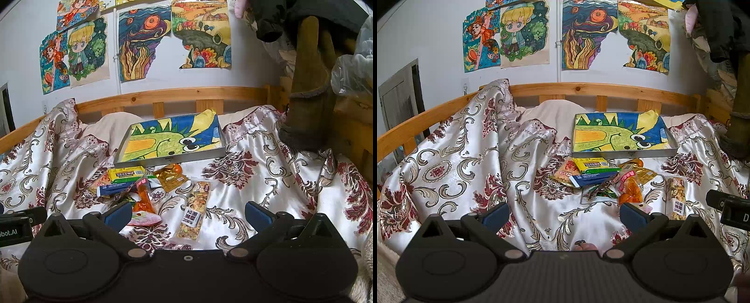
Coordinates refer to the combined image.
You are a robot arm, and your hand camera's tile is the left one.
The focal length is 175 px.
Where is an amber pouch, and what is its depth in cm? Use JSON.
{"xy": [171, 178], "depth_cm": 44.2}
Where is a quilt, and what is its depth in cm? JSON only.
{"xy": [268, 186], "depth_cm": 37.9}
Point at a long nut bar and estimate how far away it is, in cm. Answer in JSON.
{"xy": [194, 211], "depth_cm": 30.5}
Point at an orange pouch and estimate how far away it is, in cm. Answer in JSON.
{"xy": [145, 201], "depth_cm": 34.4}
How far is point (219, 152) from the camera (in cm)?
50.1
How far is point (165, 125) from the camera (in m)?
0.69
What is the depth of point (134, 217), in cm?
29.9
